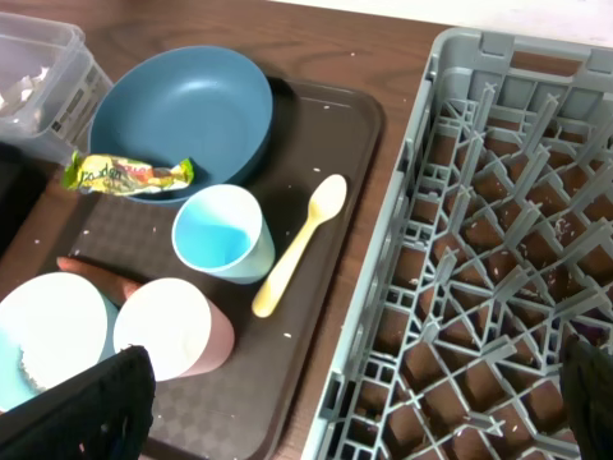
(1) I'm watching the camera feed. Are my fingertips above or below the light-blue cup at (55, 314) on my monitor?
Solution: below
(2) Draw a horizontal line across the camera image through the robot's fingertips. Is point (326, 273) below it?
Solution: no
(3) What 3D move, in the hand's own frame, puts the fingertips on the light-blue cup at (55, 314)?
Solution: left by 28.3 cm, then down by 16.8 cm, then forward by 25.0 cm
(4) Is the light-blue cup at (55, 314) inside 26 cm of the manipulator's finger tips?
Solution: no
